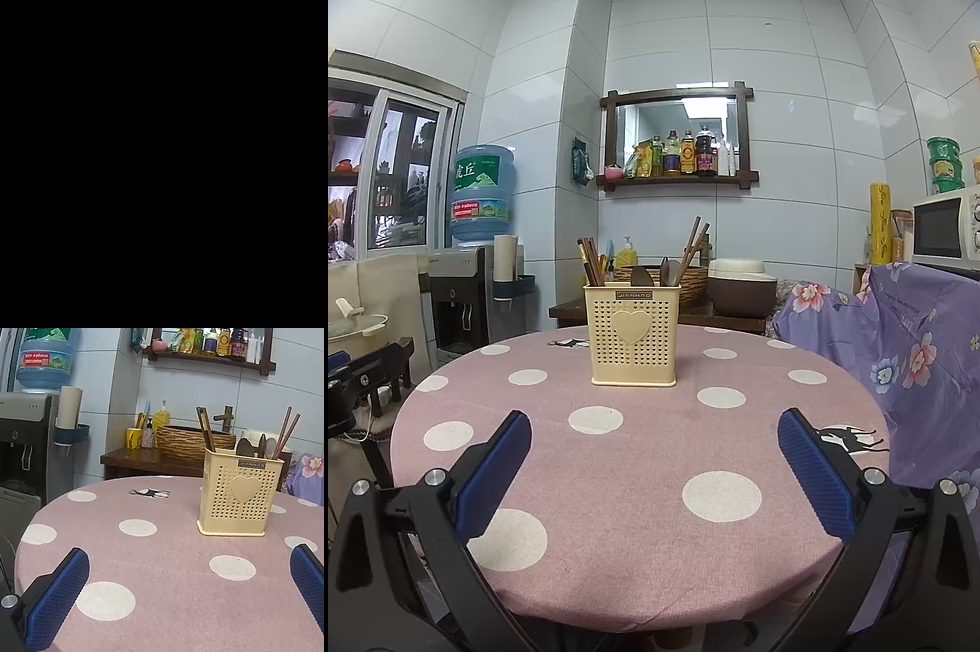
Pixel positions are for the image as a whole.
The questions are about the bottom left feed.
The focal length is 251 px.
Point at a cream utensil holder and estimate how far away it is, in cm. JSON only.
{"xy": [240, 494], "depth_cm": 44.8}
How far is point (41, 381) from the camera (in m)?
0.856
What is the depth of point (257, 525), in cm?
47.4
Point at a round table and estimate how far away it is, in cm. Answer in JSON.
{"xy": [172, 610], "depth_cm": 25.9}
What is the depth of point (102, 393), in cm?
105.6
